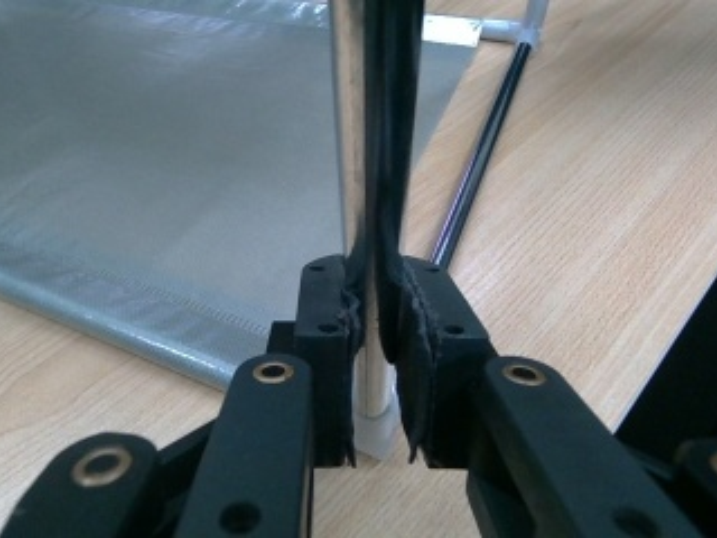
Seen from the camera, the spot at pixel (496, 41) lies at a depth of 305 mm.
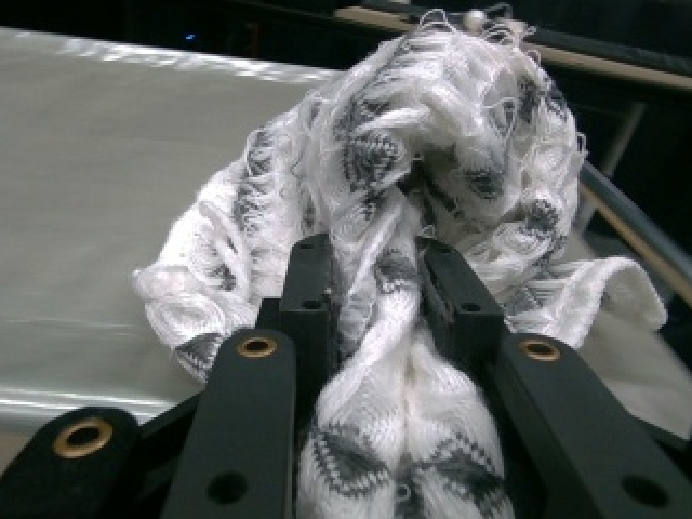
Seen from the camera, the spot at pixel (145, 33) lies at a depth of 1456 mm.
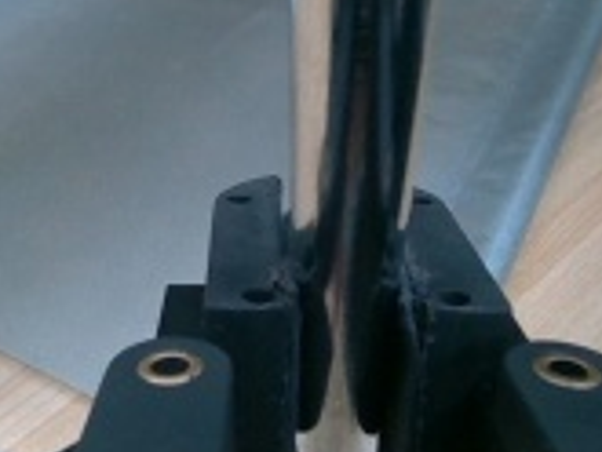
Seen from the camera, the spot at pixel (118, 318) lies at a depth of 213 mm.
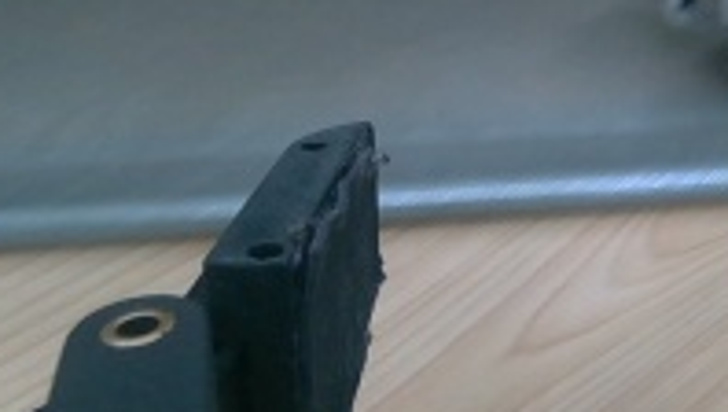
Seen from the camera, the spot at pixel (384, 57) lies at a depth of 267 mm.
